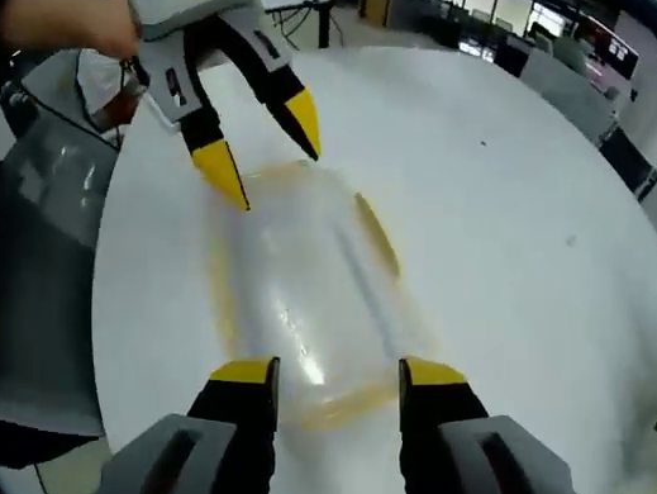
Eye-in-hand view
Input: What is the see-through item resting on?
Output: On the white table
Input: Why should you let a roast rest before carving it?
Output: Resting lets the juices settle back through the meat, so less runs out when you cut it.
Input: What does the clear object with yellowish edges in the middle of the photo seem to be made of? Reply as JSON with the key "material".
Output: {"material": "plastic"}
Input: Pixel 208,270 vs pixel 348,42: is the first one farther from the camera? (yes/no)
Output: No.
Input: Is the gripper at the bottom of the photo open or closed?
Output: It's open.
Input: Relative to the camera, is pixel 457,48 nearer than the white worktop located at 512,226? (yes/no)
Output: No.
